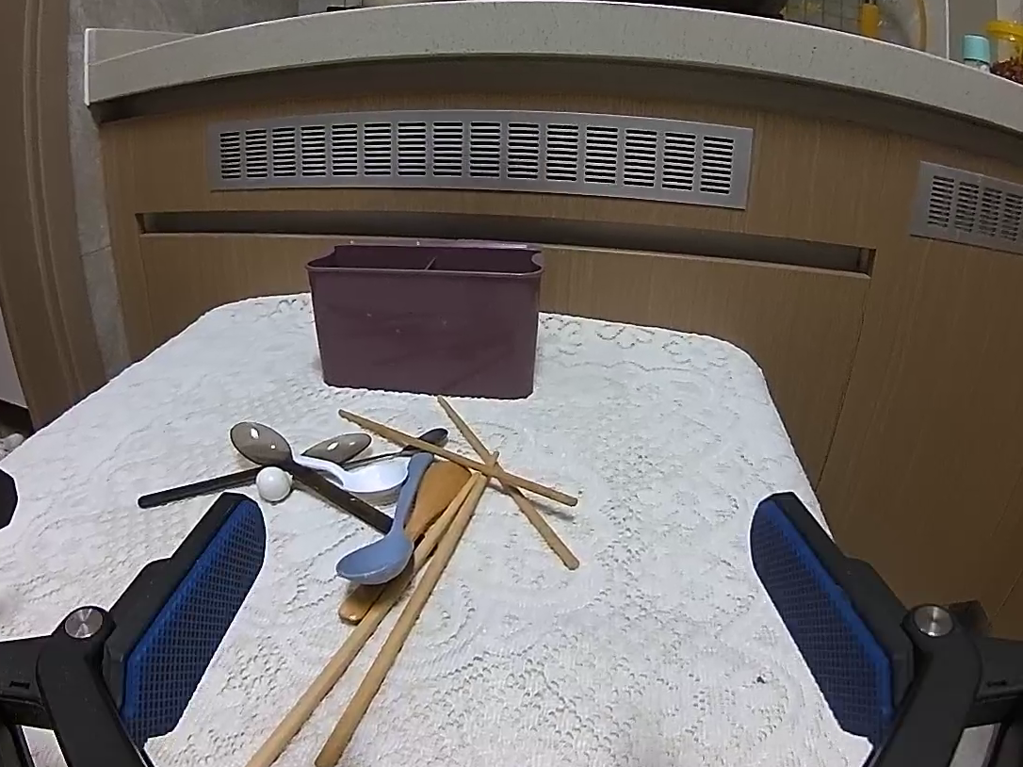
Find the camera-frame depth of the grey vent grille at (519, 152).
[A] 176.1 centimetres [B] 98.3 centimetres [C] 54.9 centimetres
[C] 54.9 centimetres
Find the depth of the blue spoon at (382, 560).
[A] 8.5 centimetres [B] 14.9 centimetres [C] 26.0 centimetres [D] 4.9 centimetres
[C] 26.0 centimetres
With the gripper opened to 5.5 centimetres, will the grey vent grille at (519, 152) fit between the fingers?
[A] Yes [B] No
[B] No
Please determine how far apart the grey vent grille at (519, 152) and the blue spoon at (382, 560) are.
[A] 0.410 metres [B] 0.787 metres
[A] 0.410 metres
